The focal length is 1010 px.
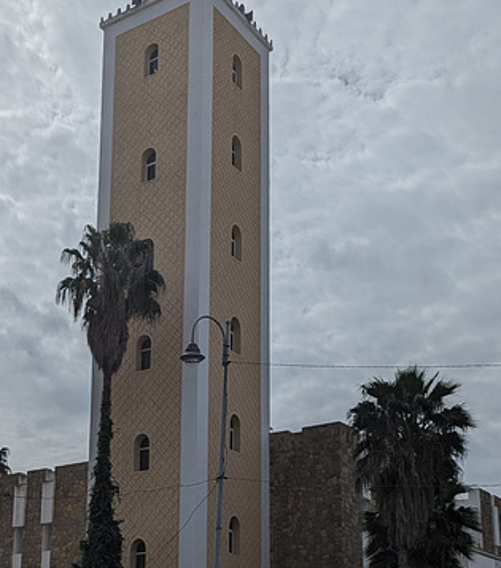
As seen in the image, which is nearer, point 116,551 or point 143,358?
point 116,551

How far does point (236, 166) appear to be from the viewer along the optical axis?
40349mm

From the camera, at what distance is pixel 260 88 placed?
142 ft

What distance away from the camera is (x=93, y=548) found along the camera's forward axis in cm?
3157

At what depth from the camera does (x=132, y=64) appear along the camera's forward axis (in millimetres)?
41756

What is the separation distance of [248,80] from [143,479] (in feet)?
57.1

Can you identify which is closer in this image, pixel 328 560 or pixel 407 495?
pixel 407 495

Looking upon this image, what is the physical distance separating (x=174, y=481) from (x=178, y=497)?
635 millimetres

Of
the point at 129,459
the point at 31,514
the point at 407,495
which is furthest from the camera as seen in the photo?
the point at 31,514

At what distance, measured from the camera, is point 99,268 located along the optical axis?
35.6m

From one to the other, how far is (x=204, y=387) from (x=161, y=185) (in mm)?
8293

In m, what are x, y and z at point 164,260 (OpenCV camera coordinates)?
(-3.20, -0.88, 37.53)

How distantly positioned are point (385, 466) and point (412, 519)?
178cm

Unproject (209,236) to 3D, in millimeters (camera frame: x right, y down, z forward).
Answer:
(-1522, -1734, 37006)

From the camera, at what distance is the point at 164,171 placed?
127 ft

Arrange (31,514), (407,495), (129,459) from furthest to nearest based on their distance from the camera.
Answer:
1. (31,514)
2. (129,459)
3. (407,495)

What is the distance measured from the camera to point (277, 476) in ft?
136

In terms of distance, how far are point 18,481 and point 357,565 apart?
60.5 feet

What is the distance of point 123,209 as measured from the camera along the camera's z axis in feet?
130

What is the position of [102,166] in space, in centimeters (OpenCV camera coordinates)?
(-600, -476, 4094)

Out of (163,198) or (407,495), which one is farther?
(163,198)

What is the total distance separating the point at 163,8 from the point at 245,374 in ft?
50.4

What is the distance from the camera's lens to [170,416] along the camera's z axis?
35.6 meters
